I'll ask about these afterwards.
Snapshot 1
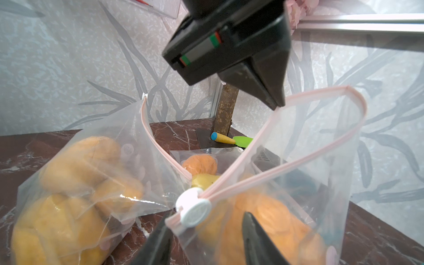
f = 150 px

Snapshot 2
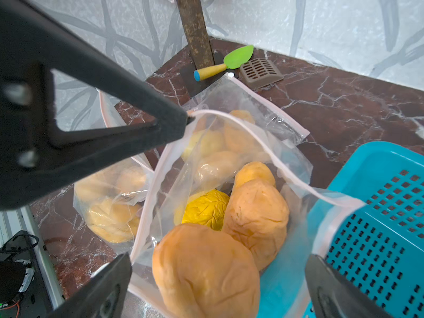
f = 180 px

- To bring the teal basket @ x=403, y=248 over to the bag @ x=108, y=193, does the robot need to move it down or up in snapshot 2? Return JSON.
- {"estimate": "up"}
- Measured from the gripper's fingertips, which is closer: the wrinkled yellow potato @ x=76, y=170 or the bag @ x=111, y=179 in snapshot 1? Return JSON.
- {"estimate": "bag"}
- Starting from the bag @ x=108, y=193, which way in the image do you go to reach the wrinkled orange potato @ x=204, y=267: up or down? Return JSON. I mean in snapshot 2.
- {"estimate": "down"}
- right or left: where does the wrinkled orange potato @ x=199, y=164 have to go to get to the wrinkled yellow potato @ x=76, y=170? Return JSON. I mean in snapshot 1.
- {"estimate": "left"}
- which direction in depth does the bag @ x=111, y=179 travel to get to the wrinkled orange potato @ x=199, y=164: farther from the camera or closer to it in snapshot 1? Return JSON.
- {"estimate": "farther"}
